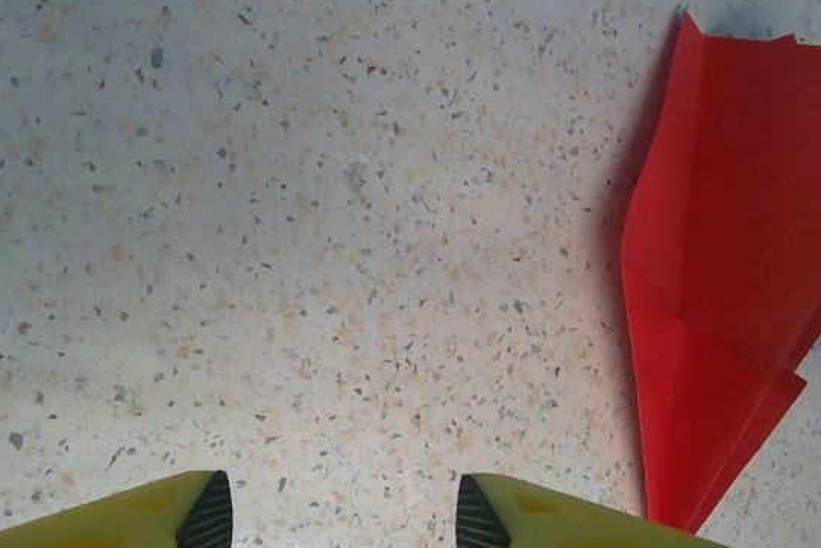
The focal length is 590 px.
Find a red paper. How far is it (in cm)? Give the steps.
Position in the image: (721, 239)
Opposite edges: (721, 38), (721, 495)
Apparent size = 495 - 38 = 457 px
Real size ≈ 17.2 cm
Distance from the camera = focal length · real size / apparent size = 590 · 17.2 / 457 = 22.2 cm
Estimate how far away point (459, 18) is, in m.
0.19
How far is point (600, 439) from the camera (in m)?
0.22
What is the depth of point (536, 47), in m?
0.20
